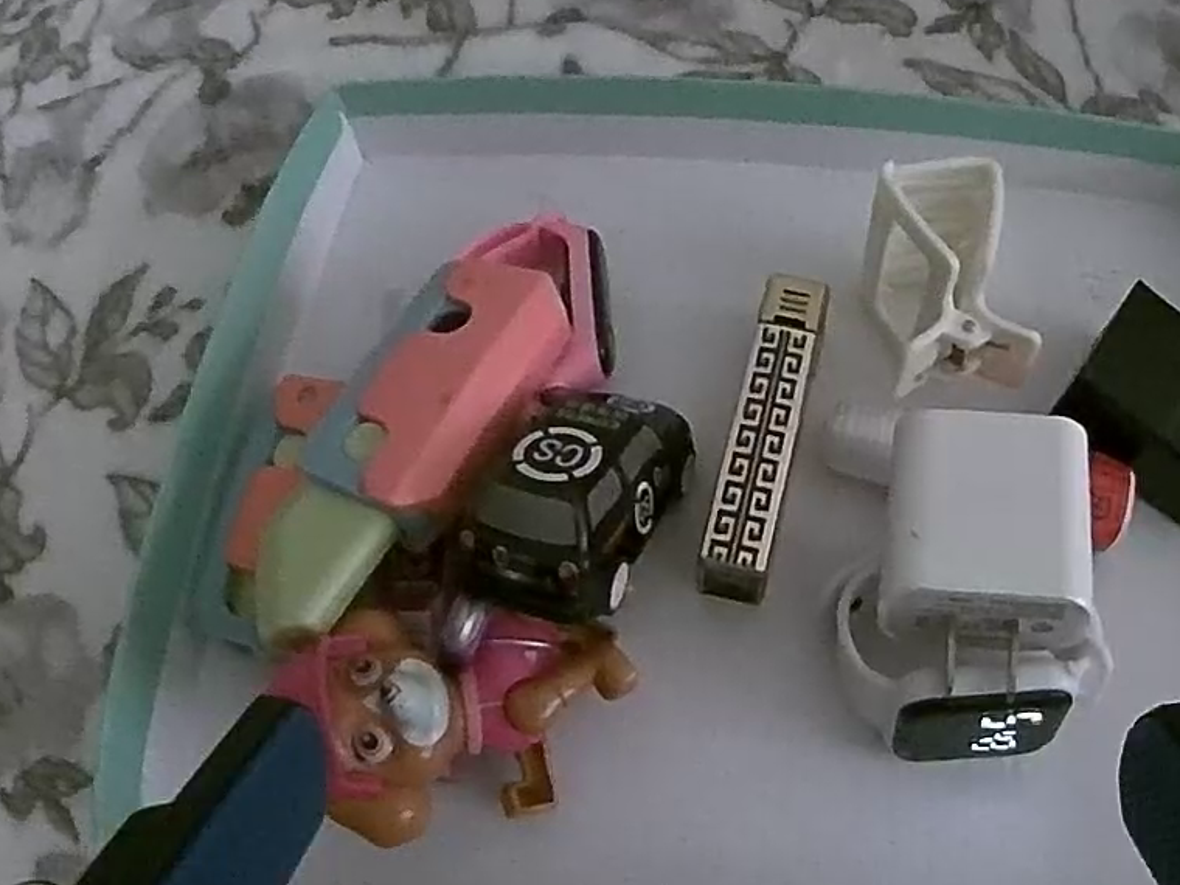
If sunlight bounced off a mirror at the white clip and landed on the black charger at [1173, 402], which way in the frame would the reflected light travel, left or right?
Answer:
Right.
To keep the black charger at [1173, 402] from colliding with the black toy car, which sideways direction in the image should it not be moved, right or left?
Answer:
Left.
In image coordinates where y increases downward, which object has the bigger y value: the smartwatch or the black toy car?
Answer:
The smartwatch.
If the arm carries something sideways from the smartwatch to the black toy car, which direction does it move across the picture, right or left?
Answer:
Left.
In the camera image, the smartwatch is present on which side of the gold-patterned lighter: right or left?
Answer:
Right.
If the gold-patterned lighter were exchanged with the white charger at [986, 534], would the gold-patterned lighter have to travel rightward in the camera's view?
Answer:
Yes.
